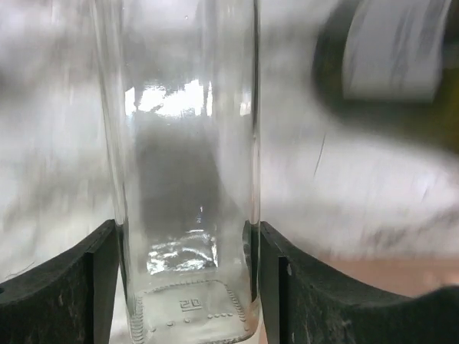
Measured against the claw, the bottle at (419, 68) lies right.
